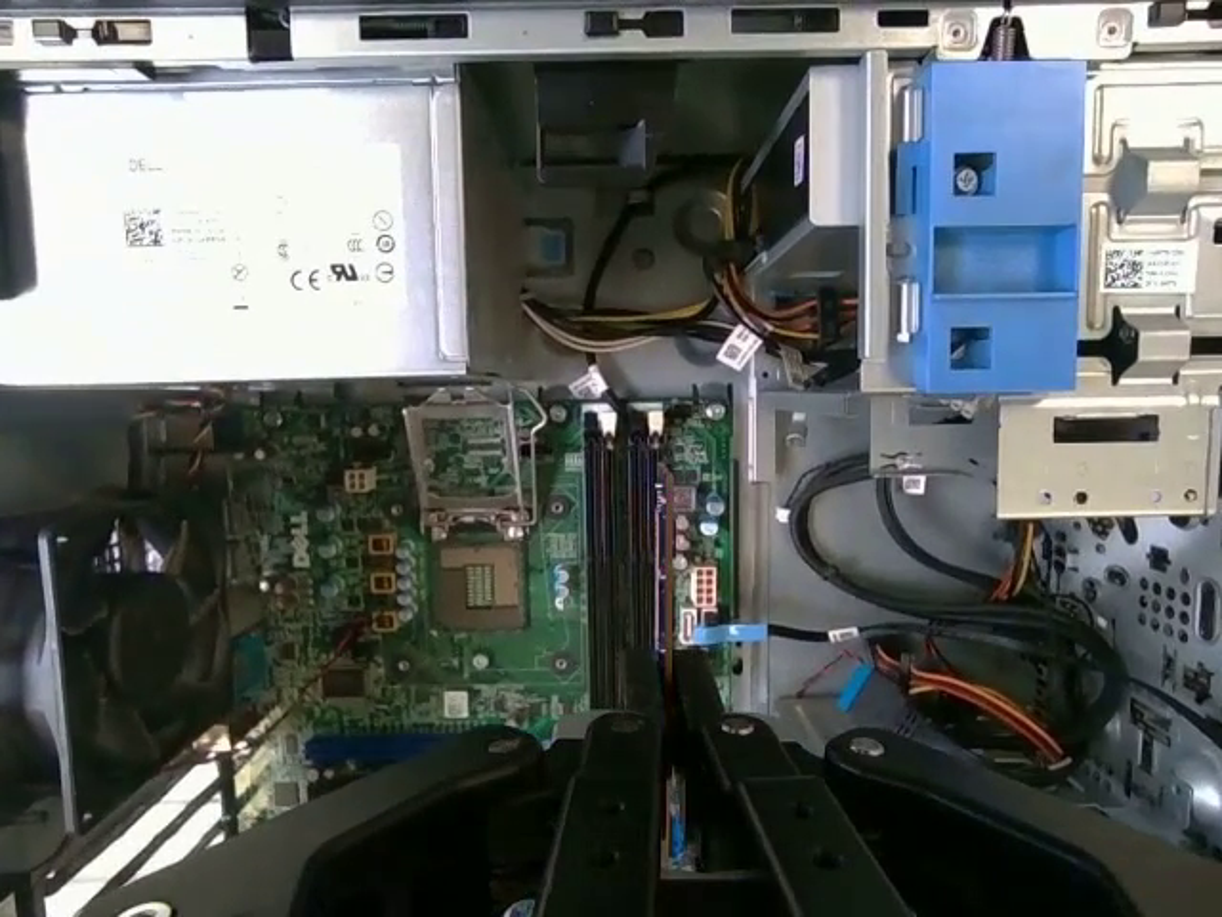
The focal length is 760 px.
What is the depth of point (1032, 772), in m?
0.29
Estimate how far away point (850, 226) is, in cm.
20.0
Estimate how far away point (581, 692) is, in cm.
36.1
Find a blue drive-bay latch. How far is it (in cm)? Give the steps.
Location: (990, 172)
Edges: (984, 392), (992, 61)
Apparent span = sqrt((992 - 984)^2 + (392 - 61)^2) = 331 px
Physical span ≈ 8.1 cm
Distance = focal length * physical span / apparent span = 760 * 8.1 / 331 = 18.6 cm
